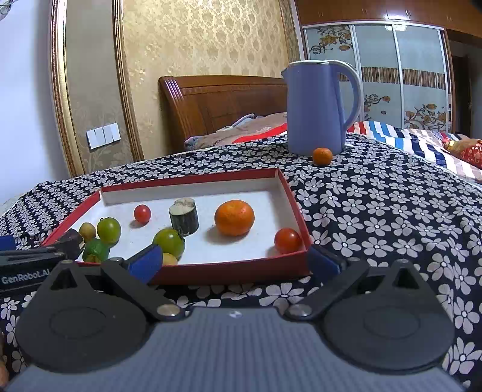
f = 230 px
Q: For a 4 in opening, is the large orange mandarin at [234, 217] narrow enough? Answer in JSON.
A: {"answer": true}
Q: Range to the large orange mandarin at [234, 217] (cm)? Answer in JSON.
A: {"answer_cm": 24.2}
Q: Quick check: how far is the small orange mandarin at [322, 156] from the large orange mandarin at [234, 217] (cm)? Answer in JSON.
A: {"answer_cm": 28.3}
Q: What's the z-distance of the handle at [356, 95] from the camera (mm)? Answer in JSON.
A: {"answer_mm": 443}
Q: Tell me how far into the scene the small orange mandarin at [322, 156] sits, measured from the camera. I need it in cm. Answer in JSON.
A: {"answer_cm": 43.5}
